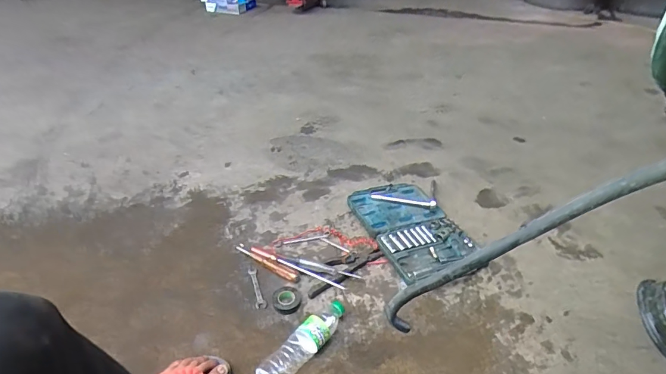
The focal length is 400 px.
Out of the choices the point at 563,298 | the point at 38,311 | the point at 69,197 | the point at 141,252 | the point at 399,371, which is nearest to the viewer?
the point at 38,311

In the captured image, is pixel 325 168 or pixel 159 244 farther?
pixel 325 168

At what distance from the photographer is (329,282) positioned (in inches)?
37.21

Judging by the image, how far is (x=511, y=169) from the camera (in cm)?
131.3

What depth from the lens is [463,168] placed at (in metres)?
1.340

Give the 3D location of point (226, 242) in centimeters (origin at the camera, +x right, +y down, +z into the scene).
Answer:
(-28.0, 14.5, 105.8)

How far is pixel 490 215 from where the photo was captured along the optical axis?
1166 mm

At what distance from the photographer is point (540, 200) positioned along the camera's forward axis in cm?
121.2

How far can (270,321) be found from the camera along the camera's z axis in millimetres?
868

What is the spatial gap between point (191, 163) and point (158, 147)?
0.183 meters

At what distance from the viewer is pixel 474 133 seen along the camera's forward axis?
156.8 cm

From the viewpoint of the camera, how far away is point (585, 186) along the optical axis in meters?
1.269

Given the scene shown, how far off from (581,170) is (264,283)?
1.094 metres

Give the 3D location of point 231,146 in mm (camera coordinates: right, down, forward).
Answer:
(-354, -140, 1401)

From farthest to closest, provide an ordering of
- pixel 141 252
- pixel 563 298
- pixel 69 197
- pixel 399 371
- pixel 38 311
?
pixel 69 197
pixel 141 252
pixel 563 298
pixel 399 371
pixel 38 311

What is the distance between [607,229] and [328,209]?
0.766 m

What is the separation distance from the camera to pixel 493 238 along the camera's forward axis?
43.16 inches

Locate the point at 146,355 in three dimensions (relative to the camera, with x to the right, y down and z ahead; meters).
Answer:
(-0.365, 0.331, 0.788)

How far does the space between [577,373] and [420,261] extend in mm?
370

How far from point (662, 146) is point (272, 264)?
4.281 ft

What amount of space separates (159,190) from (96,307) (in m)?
0.428

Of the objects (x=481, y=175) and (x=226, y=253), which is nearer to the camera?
(x=226, y=253)

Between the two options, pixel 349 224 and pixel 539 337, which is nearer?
pixel 539 337
